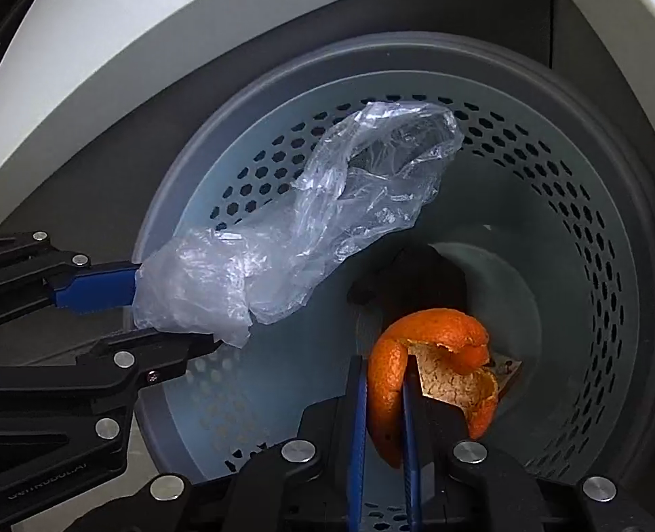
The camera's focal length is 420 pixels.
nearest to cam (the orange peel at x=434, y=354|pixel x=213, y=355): the orange peel at x=434, y=354
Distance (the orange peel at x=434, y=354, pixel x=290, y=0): 0.154 m
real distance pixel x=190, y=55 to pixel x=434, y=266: 0.256 m
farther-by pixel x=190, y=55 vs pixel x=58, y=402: 0.076 m
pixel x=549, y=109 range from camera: 0.155 m
